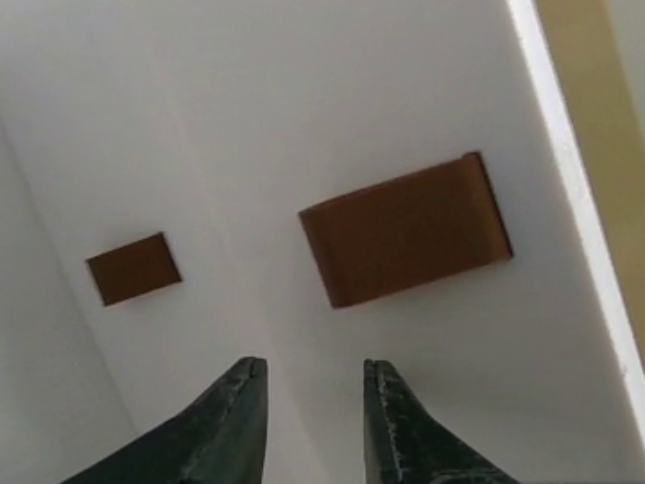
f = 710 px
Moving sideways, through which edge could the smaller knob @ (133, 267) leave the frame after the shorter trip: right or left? left
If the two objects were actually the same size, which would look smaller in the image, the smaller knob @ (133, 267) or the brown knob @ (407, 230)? the smaller knob
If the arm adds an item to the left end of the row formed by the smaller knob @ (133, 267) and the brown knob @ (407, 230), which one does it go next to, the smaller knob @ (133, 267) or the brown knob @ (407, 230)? the smaller knob
